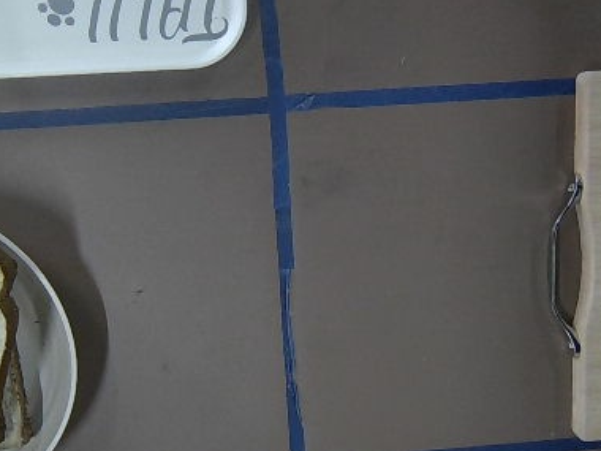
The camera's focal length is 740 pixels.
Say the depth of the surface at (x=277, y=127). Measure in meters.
0.449 meters.
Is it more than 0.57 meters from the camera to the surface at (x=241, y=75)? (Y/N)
N.
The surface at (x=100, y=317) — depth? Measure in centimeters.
46.4 centimeters.
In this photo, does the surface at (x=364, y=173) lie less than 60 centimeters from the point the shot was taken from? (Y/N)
Y.
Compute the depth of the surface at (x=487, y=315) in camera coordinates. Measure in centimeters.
47.1 centimeters.
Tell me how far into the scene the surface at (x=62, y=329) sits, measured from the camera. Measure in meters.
0.448 meters.
